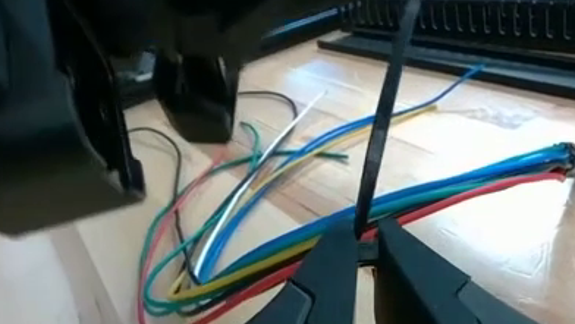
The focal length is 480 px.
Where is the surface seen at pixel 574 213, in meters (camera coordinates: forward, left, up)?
(0.198, -0.126, -0.023)

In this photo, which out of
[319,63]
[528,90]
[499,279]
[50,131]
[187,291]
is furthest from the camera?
[319,63]

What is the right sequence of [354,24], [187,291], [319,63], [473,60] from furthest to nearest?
[354,24]
[319,63]
[473,60]
[187,291]

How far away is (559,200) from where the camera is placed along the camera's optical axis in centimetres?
20.8

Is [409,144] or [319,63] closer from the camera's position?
[409,144]

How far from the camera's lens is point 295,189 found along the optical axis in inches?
10.53

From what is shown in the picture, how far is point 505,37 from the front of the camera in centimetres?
37.9

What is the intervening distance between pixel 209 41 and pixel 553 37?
0.309 meters

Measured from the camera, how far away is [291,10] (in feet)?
0.472

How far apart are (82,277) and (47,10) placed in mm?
173

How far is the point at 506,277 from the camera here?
17.7cm

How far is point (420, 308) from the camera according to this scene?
0.214 ft

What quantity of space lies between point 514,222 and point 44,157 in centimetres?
18.5

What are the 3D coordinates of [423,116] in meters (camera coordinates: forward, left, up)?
(0.311, -0.091, 0.030)

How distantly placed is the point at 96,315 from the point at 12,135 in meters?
0.147

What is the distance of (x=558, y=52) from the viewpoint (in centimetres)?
34.9

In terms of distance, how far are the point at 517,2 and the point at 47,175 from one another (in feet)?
1.216

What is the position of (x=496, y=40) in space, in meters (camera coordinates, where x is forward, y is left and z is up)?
(0.387, -0.176, 0.103)

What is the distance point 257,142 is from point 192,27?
0.190m

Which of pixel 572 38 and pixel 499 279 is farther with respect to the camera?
pixel 572 38

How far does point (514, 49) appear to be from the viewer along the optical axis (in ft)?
1.194

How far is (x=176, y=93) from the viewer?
0.182 meters

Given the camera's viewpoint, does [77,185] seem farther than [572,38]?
No
